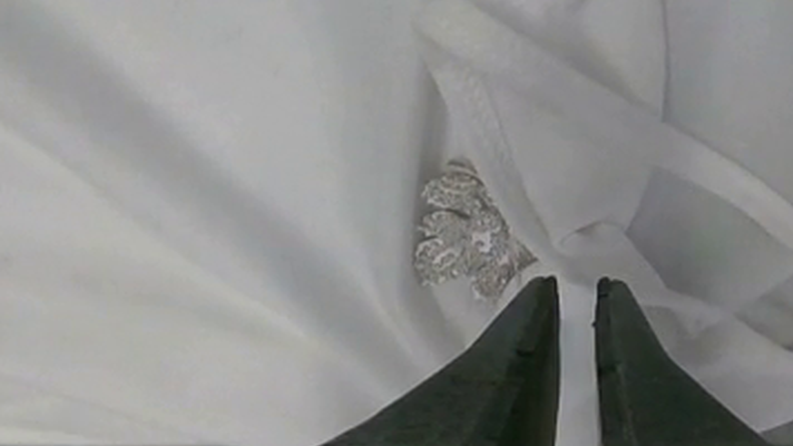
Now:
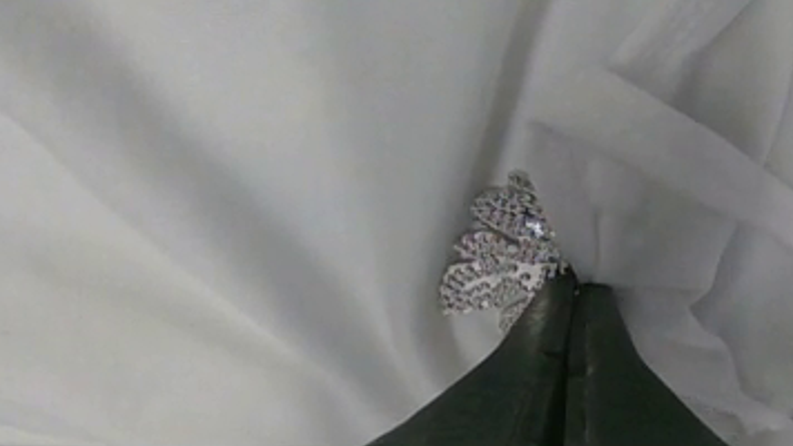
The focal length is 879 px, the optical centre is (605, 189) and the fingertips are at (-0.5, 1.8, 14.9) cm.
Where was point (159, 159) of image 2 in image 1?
[171, 174]
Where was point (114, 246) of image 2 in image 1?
[143, 255]
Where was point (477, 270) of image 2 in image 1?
[441, 244]
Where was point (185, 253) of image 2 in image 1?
[201, 253]
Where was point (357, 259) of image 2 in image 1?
[343, 243]
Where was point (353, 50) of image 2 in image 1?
[313, 61]
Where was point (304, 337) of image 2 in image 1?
[308, 318]
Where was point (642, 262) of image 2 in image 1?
[578, 206]
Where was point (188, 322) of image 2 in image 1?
[210, 316]
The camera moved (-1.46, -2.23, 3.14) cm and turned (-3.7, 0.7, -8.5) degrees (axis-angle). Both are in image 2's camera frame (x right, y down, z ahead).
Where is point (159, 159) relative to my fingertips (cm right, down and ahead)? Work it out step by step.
Match in image 1: (171, 174)
Lens distortion: small
Corrected for the turn = (171, 174) rotated by (3.7, -0.7, 8.5) degrees = (166, 51)
Disparity in y = 51 − 159 = -108 px
Pixels from centre = 51 − 189 = -138 px
Depth = (focal length × move down − pixels from centre × move ahead) / disparity = (879 × (-2.23) − (-138) × 3.14) / (-108) = (-1960.17 − (-433.32)) / (-108) = -1526.85 / (-108) = 14.1 cm
Right of the camera = (x − centre x) × depth / focal length = (159 − 605) × 14.1 / 879 = -7.2 cm
Down from the camera = (y − centre y) × depth / focal length = (159 − 189) × 14.1 / 879 = -0.5 cm
Offset = (right, down, depth) − fingertips = (-7.2, -0.5, 14.1) − (-0.5, 1.8, 14.9) = (-6.7, -2.3, -0.8) cm
If I closed now, would that point be between the fingertips? no
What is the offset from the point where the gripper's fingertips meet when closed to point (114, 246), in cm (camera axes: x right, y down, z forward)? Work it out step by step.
Match in image 1: (143, 255)
Lens distortion: small
Corrected for the turn = (143, 255) rotated by (3.7, -0.7, 8.5) degrees = (129, 128)
Disparity in y = 128 − 246 = -118 px
Pixels from centre = 128 − 189 = -61 px
Depth = (focal length × move down − pixels from centre × move ahead) / disparity = (879 × (-2.23) − (-61) × 3.14) / (-118) = (-1960.17 − (-191.54)) / (-118) = -1768.63 / (-118) = 15.0 cm
Right of the camera = (x − centre x) × depth / focal length = (114 − 605) × 15.0 / 879 = -8.4 cm
Down from the camera = (y − centre y) × depth / focal length = (246 − 189) × 15.0 / 879 = 1.0 cm
Offset = (right, down, depth) − fingertips = (-8.4, 1.0, 15.0) − (-0.5, 1.8, 14.9) = (-7.9, -0.8, 0.1) cm
If I closed now, would that point be between the fingertips? no
